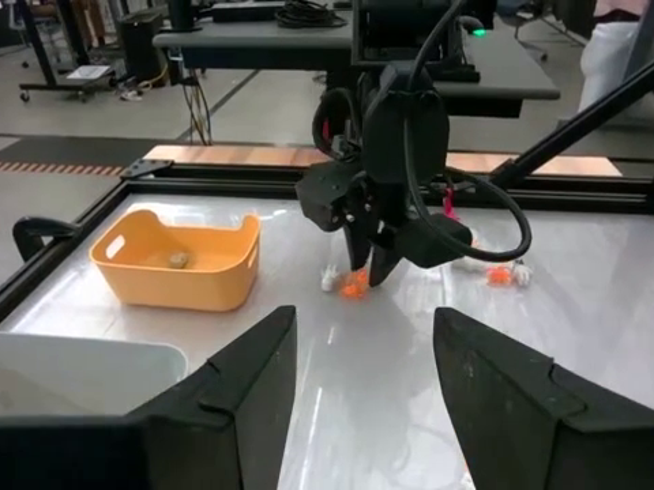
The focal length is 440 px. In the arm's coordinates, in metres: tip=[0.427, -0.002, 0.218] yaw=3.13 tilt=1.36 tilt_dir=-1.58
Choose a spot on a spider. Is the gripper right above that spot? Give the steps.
Spider: pixel (353, 285)
Spot straight below the gripper: below the image
Offset right in the image ≈ 0.013 m
Offset up in the image ≈ 0.285 m
Image right, in the arm's axes = (cos(yaw), sin(yaw)) = (cos(3.13), sin(3.13)) = (-1.000, 0.012)
Image up, in the arm's axes = (-sin(yaw), cos(yaw)) = (-0.012, -1.000)
Move = offset right × image right + offset up × image up = 0.013 × (-1.000, 0.012) + 0.285 × (-0.012, -1.000) = (-0.016, -0.285) m
Goal = tip + move = (0.427, -0.002) + (-0.016, -0.285) = (0.411, -0.287) m
Distance to move = √((-0.016)² + (-0.285)²) = 0.285 m
Lined up (within 0.02 m)? 0.285 ≥ 0.02, so no
